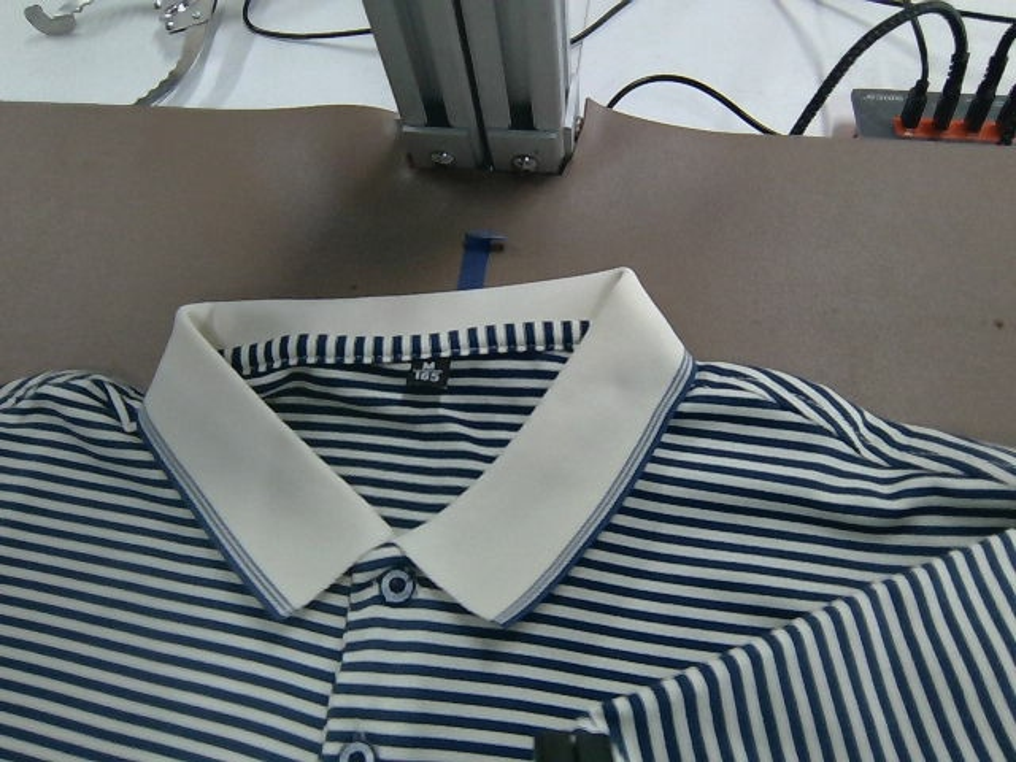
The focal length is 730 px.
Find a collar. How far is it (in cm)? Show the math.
Position in the image: (288, 523)
Endpoints: (175, 478), (656, 439)
Apparent span = √((656 − 175)² + (478 − 439)²) = 483 px
Actual span ≈ 16.2 cm
Depth = focal length × actual span / apparent span = 730 × 16.2 / 483 = 24.5 cm
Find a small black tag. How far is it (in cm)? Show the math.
Position in the image: (429, 373)
Endpoints: (407, 374), (448, 374)
Apparent span = 448 − 407 = 41 px
Actual span ≈ 1.4 cm
Depth = focal length × actual span / apparent span = 730 × 1.4 / 41 = 24.9 cm
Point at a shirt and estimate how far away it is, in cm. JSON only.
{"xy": [461, 524], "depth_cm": 23.7}
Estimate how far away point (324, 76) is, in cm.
48.0
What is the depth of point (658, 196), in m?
0.287
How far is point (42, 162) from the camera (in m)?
0.324
